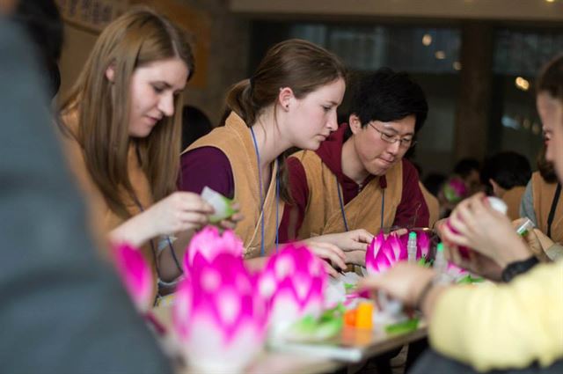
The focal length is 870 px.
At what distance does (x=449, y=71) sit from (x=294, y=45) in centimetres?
726

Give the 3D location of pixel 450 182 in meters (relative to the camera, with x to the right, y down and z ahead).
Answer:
(1.33, -0.03, 6.80)

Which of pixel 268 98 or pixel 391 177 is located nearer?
pixel 268 98

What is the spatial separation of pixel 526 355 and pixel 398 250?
48.9 inches

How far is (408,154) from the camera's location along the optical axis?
14.0ft

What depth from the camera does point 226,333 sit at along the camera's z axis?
1.29m

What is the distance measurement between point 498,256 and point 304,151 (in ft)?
6.73

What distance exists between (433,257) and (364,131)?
34.5 inches

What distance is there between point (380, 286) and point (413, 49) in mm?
8679

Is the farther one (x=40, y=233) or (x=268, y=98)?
(x=268, y=98)

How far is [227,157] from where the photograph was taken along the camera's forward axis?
2896 mm

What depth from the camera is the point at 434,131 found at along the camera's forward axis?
33.4ft

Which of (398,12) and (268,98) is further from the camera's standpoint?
(398,12)

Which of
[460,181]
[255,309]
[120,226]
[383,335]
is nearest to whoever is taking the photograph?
[255,309]

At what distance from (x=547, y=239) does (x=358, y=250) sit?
0.79m

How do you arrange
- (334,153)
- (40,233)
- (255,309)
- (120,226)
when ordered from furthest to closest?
(334,153) → (120,226) → (255,309) → (40,233)

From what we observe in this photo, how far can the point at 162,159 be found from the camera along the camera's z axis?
2.52 meters

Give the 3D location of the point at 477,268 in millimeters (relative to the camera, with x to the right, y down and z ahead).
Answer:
(435, 182, 1928)

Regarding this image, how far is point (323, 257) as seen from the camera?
262cm

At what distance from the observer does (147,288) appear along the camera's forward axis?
5.17ft

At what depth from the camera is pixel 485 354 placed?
145cm

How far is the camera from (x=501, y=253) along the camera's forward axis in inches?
70.2

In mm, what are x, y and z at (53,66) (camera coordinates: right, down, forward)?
(-678, -358, 2576)
